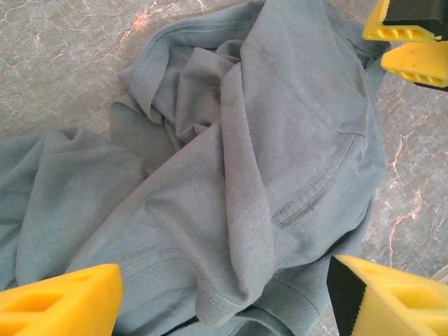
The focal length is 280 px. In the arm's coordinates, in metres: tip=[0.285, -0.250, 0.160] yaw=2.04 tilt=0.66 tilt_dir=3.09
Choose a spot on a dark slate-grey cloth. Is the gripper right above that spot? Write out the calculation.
Dark slate-grey cloth: at (240, 171)
Going straight down, the gripper lands at: (180, 240)
Error right in the picture: about 0.033 m
Error up in the picture: about 0.041 m
Picture right, in the arm's axes = (cos(yaw), sin(yaw)) = (cos(2.04), sin(2.04)) = (-0.452, 0.892)
Picture up, in the arm's axes = (-sin(yaw), cos(yaw)) = (-0.892, -0.452)
Move = error right * picture right + error up * picture up = 0.033 * (-0.452, 0.892) + 0.041 * (-0.892, -0.452) = (-0.051, 0.011) m
Goal = tip + move = (0.285, -0.250) + (-0.051, 0.011) = (0.234, -0.239) m
Length of the move = sqrt((-0.051)^2 + 0.011^2) = 0.052 m
Lined up (within 0.02 m)? 0.052 >= 0.02, so no
